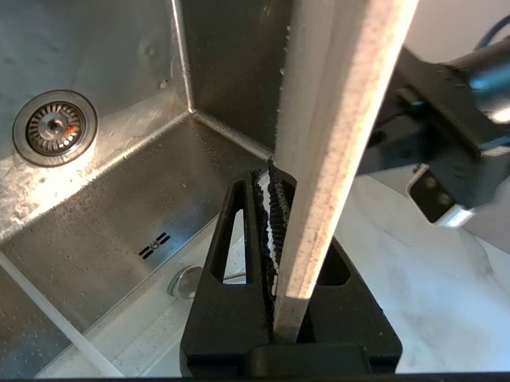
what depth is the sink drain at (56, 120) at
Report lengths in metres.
0.468
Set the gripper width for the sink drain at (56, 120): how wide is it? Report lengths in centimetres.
11.1
